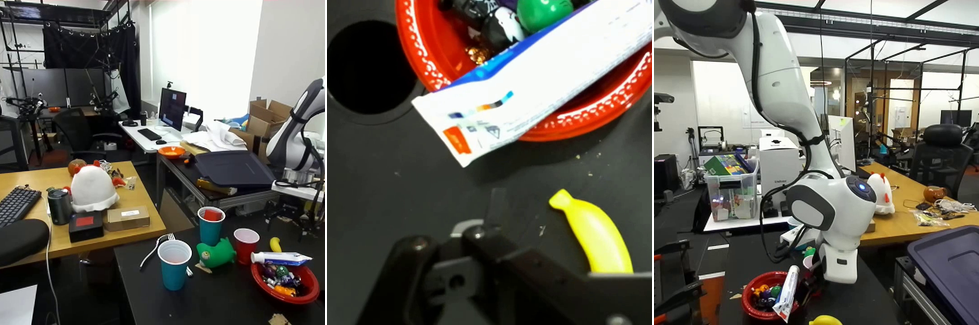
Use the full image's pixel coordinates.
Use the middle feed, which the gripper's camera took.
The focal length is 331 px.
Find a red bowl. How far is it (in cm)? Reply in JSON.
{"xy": [554, 129], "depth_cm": 20.7}
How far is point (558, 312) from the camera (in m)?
0.07
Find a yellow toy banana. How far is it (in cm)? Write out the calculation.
Position in the image: (599, 235)
Endpoints: (578, 242), (612, 221)
Apparent size = sqrt((612 - 578)^2 + (242 - 221)^2) = 40 px
Real size ≈ 2.9 cm
Depth = focal length * real size / apparent size = 331 * 2.9 / 40 = 24.0 cm
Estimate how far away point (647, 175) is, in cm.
25.5
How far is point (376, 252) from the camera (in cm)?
25.1
